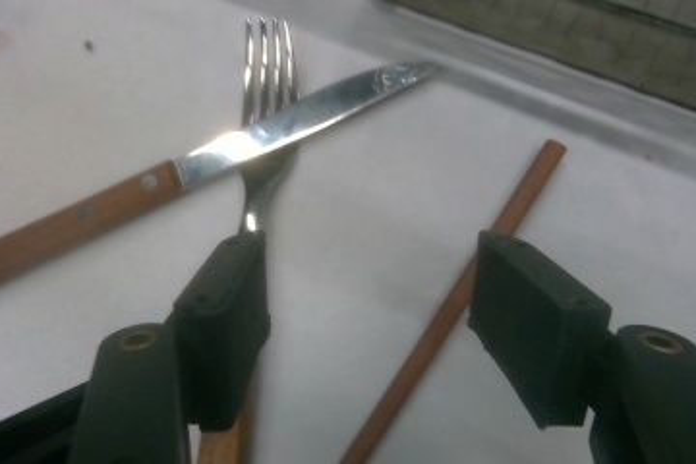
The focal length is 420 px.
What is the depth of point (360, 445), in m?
0.133
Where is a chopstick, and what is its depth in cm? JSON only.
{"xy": [550, 155], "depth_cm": 14.8}
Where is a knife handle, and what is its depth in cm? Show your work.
Pixel: (12, 254)
Edge pixels: (52, 215), (67, 248)
Size in pixels = √((67 - 52)² + (248 - 215)²) = 36 px
Physical size ≈ 1.4 cm
Distance = focal length × physical size / size in pixels = 420 × 1.4 / 36 = 16.3 cm
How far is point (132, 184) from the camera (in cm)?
15.8
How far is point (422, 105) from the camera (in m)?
0.161
